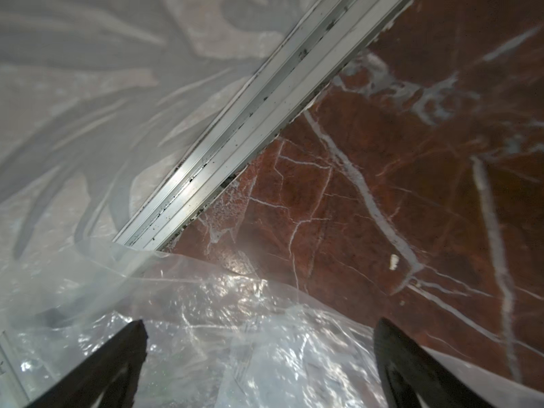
<question>Would you say the spot at [206, 348] sits under 0.1 m away from the camera?
A: No B: Yes</question>
<answer>A</answer>
<question>Find the depth of the spot at [5, 85].
A: 0.088 m B: 0.155 m C: 0.050 m</question>
<answer>A</answer>
<question>Estimate the distance from the camera to the spot at [426, 90].
A: 0.121 m B: 0.027 m C: 0.012 m D: 0.057 m</question>
<answer>A</answer>
<question>Depth estimate for the spot at [338, 173], please.
A: 0.138 m B: 0.077 m C: 0.248 m</question>
<answer>A</answer>
<question>Using depth, how far is the spot at [338, 173] from the spot at [206, 348]?
A: 1.115 m B: 0.589 m C: 0.311 m D: 0.164 m</question>
<answer>D</answer>
